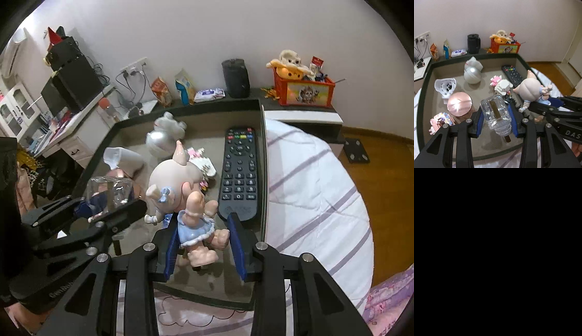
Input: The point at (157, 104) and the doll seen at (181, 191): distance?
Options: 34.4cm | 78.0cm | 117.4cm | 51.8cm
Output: 117.4cm
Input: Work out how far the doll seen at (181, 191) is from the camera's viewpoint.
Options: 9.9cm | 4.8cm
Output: 9.9cm
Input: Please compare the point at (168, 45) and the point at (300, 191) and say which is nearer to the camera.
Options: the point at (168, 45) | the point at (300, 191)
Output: the point at (300, 191)
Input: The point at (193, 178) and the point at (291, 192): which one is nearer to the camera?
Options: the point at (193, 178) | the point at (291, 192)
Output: the point at (193, 178)
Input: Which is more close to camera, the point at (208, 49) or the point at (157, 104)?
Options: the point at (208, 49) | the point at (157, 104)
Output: the point at (208, 49)
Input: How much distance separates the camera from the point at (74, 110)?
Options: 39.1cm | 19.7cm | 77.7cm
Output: 77.7cm
